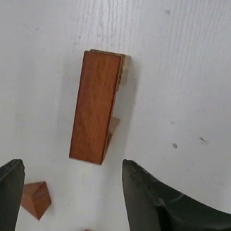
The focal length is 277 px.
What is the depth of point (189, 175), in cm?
28.8
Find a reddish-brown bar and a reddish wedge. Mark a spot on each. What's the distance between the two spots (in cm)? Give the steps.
Reddish-brown bar: pixel (96, 107), depth ≈ 21.7 cm
Reddish wedge: pixel (36, 198), depth ≈ 30.5 cm
Difference in the image plane ≈ 11.1 cm
Depth difference = 30.5 - 21.7 = 8.8 cm
Straight-line distance = sqrt(difference in the image plane^2 + depth difference^2) = sqrt(11.1^2 + 8.8^2) = 14.2 cm
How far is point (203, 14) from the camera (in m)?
0.247
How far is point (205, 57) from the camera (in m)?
0.256
